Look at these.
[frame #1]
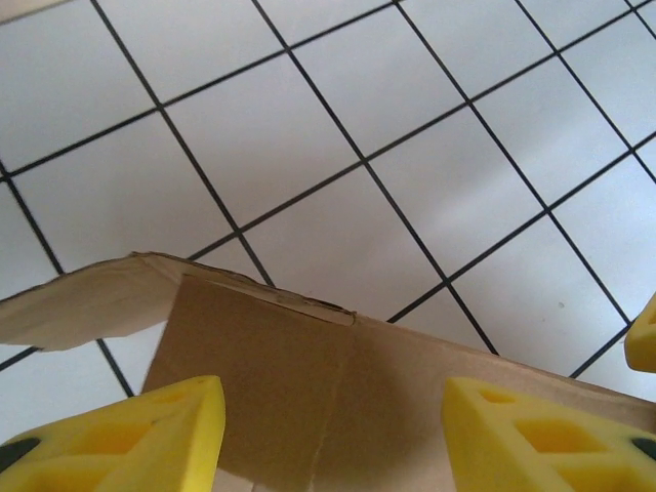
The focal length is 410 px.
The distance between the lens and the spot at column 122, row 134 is 259 millimetres.
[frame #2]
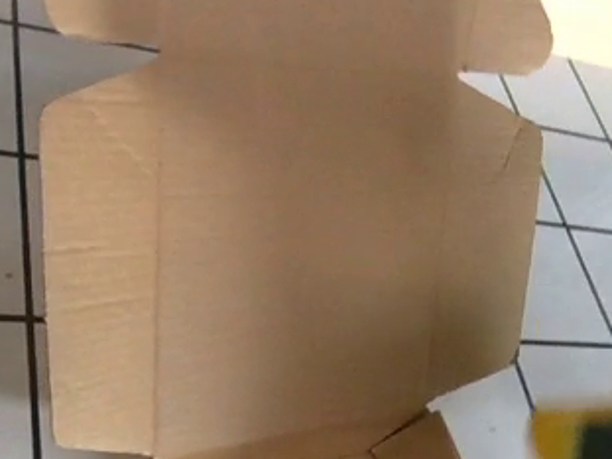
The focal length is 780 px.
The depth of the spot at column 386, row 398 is 349 millimetres.
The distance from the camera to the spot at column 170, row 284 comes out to 281 millimetres.
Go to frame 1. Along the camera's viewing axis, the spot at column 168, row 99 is 269 millimetres out.
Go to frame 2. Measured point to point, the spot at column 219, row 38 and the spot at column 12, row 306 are 167 millimetres apart.
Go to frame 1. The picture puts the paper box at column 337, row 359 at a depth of 102 millimetres.
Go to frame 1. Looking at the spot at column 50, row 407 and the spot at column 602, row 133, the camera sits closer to the spot at column 50, row 407.
